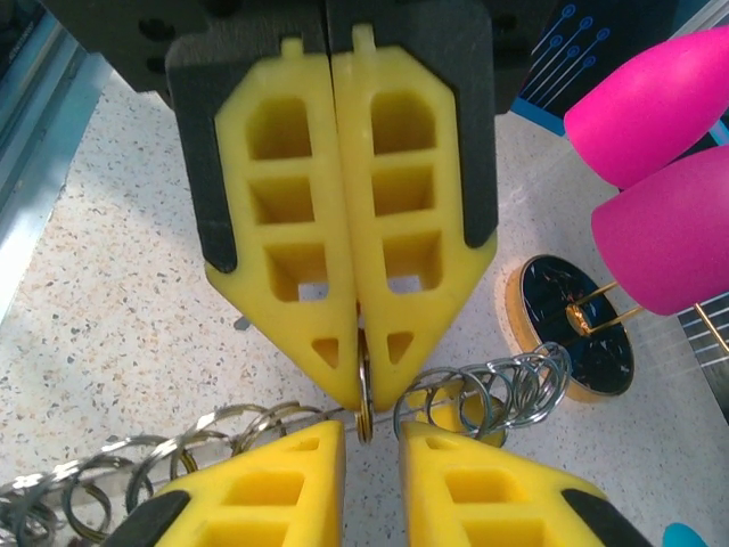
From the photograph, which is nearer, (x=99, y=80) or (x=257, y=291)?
(x=257, y=291)

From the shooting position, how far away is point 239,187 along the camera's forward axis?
76 mm

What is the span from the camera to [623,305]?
53.9cm

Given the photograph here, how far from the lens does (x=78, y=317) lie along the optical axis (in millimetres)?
245

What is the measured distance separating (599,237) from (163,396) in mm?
272

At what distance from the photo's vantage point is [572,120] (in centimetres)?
34.2

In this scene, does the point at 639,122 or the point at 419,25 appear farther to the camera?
the point at 639,122

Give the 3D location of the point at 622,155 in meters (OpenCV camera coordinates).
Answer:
(0.188, -0.090, 0.324)

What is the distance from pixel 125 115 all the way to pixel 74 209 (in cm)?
9.4

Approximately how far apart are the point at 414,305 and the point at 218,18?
61 mm

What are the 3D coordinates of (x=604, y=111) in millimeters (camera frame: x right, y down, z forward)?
(174, -122, 323)

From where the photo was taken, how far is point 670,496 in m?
0.411

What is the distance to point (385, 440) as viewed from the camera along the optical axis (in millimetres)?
299

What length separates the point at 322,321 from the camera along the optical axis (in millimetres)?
80

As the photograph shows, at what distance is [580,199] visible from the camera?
24.99 inches

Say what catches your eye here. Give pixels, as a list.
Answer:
- keyring (501,388)

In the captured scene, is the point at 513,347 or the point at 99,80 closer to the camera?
the point at 99,80

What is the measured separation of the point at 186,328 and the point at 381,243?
22.7 centimetres
